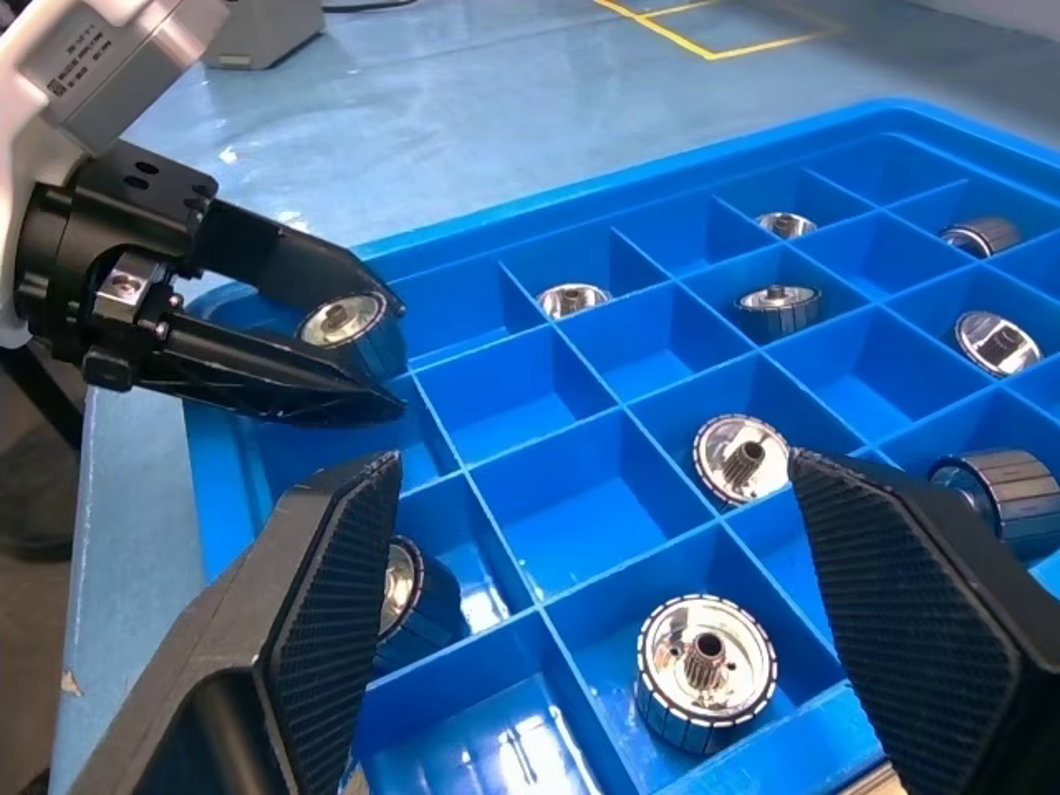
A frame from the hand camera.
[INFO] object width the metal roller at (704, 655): 1.6 inches
